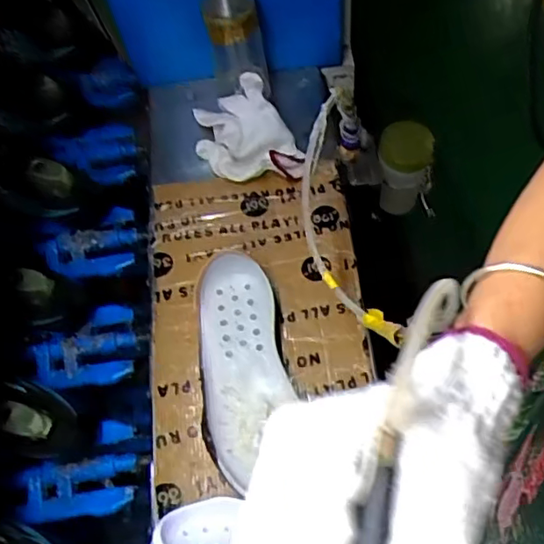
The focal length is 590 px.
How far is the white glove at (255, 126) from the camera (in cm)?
71.8
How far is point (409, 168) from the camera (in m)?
0.82
